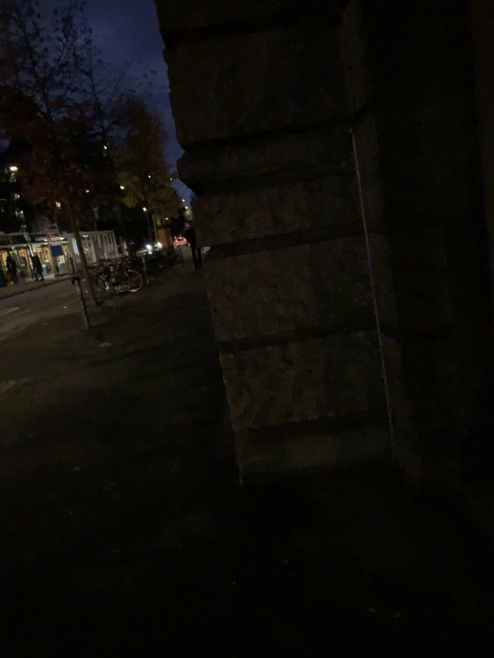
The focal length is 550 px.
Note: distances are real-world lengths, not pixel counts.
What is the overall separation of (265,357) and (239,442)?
505 mm

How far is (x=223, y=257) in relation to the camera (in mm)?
2797

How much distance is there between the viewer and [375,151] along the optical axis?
7.69 ft

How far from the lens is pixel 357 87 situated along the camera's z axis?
2.65 metres

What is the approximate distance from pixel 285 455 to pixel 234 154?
1.62 metres

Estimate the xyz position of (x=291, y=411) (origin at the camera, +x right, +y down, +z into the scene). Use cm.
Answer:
(24, 49, 298)

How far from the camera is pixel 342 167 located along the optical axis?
108 inches

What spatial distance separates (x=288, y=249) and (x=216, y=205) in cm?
43

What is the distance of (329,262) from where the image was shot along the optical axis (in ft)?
9.28

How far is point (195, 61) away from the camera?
2.65 meters

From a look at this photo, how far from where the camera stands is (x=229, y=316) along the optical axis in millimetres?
2854

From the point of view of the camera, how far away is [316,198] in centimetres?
276

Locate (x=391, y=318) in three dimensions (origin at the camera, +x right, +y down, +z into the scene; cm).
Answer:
(68, -1, 258)

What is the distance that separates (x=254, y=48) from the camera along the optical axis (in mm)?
2637

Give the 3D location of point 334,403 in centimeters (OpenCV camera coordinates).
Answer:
(48, 44, 298)
